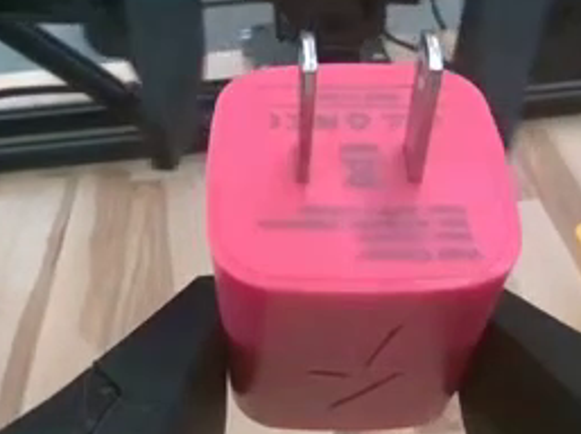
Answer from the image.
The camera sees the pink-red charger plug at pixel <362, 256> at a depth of 3.0 in.
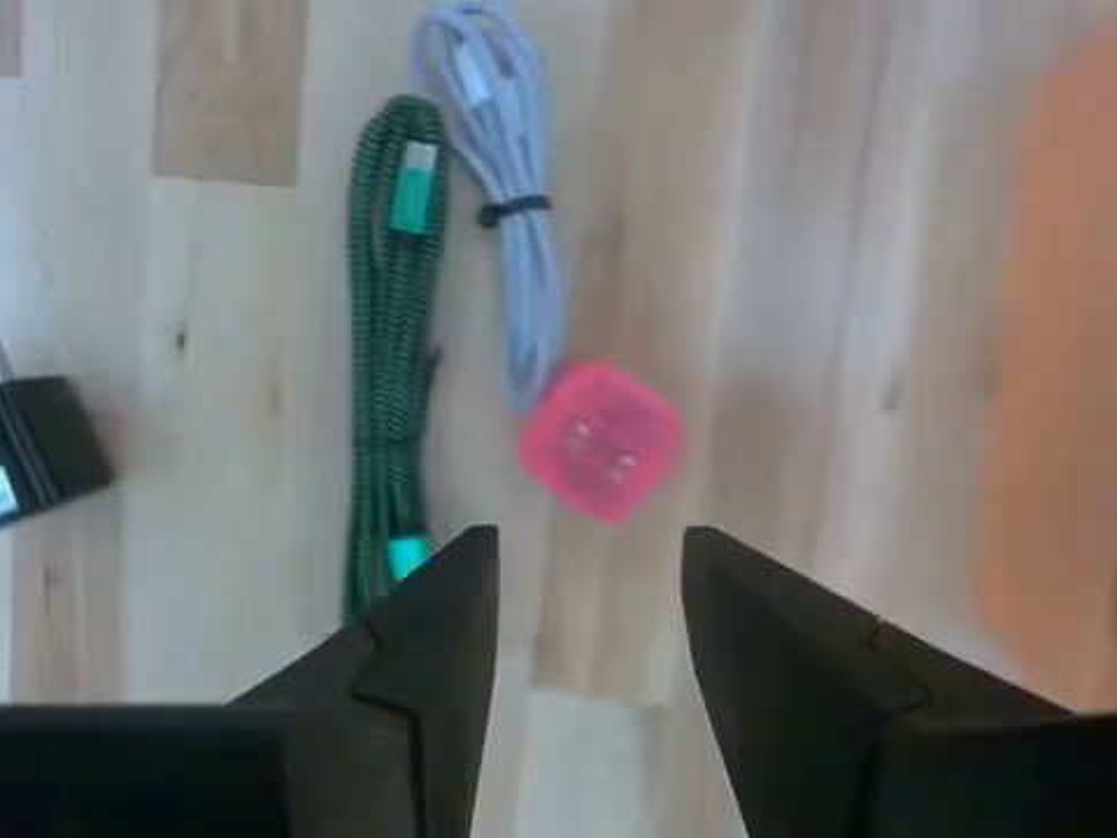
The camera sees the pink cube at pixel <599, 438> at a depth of 7.4 in.
